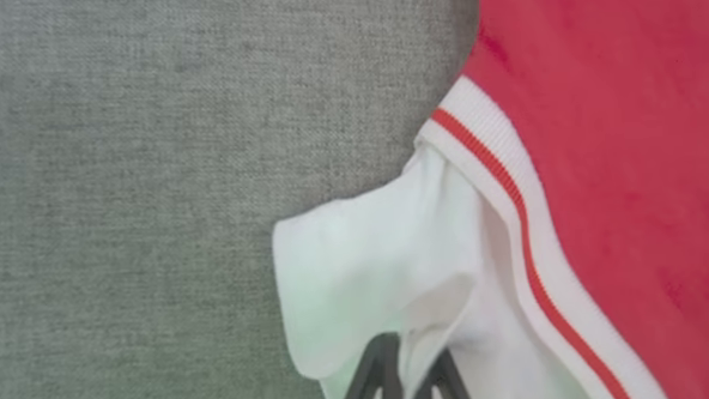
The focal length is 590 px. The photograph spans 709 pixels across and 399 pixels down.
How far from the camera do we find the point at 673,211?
0.158 metres

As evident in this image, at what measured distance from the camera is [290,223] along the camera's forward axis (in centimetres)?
14.6

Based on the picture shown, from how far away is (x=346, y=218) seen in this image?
144 mm

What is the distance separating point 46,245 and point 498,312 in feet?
0.361

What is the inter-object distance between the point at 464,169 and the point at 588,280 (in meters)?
0.044

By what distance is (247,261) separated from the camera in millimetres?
154

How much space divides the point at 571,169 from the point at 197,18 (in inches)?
4.24

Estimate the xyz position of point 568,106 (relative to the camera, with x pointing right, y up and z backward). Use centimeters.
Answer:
(5.9, 2.6, -16.2)

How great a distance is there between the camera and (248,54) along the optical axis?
166 millimetres

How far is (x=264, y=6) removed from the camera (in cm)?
17.0

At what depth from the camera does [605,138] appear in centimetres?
16.1

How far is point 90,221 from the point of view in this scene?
15.1 centimetres

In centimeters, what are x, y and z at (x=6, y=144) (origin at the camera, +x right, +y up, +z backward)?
(-8.3, 1.3, -15.1)

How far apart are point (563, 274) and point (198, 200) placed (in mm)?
95

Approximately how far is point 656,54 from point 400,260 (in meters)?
0.102

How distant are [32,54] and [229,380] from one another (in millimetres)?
94

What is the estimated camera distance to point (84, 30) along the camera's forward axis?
158 mm

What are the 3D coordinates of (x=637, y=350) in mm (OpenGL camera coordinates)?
(72, -38, -141)
